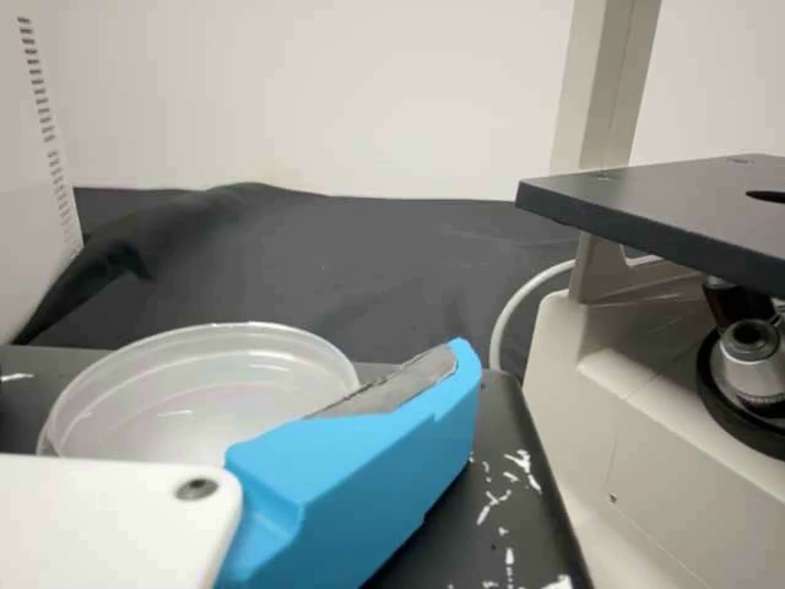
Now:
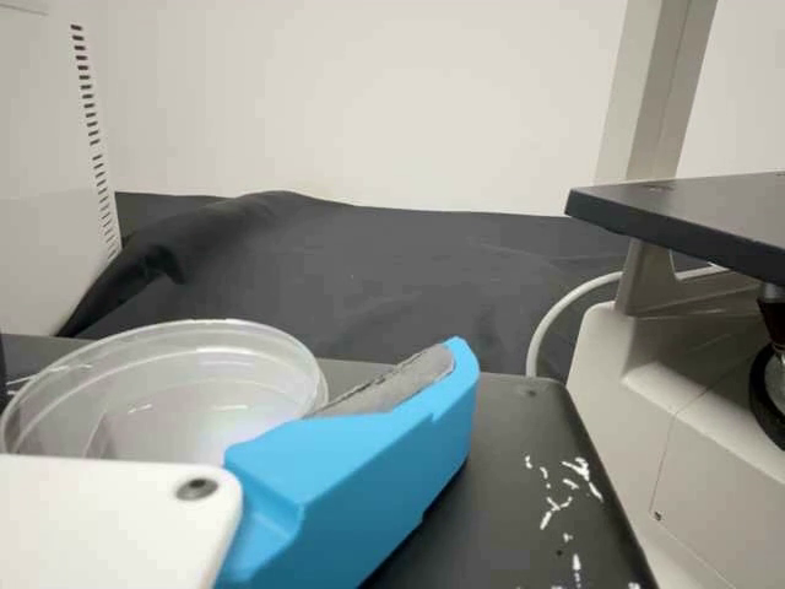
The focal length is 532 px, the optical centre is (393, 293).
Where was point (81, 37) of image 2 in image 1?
[29, 30]
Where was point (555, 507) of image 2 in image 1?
[493, 501]
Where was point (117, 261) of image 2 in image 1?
[78, 260]
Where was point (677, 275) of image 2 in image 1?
[628, 262]
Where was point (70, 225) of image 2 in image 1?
[26, 224]
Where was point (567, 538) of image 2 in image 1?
[502, 532]
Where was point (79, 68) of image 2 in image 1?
[28, 62]
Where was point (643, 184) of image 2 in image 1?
[594, 173]
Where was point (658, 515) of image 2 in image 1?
[612, 498]
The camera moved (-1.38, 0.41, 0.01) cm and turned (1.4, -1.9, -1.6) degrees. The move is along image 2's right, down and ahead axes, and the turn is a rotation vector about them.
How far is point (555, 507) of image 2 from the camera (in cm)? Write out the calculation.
Same point in image 1: (493, 501)
Lens distortion: small
Corrected for the turn = (493, 501) rotated by (-1.4, 1.9, 1.6) degrees = (506, 521)
Disparity in x = 506 - 555 = -49 px
Pixels from centre = 506 - 393 = 113 px
Depth = (focal length * move right - pixels from centre * move ahead) / disparity = (532 * (-1.38) - 113 * 0.01) / (-49) = (-734.16 - 1.13) / (-49) = -735.29 / (-49) = 15.0 cm
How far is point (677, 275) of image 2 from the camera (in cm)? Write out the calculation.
Same point in image 1: (628, 262)
Lens distortion: small
Corrected for the turn = (628, 262) rotated by (-1.4, 1.9, 1.6) degrees = (650, 282)
Disparity in x = 650 - 677 = -27 px
Pixels from centre = 650 - 393 = 257 px
Depth = (focal length * move right - pixels from centre * move ahead) / disparity = (532 * (-1.38) - 257 * 0.01) / (-27) = (-734.16 - 2.57) / (-27) = -736.73 / (-27) = 27.3 cm
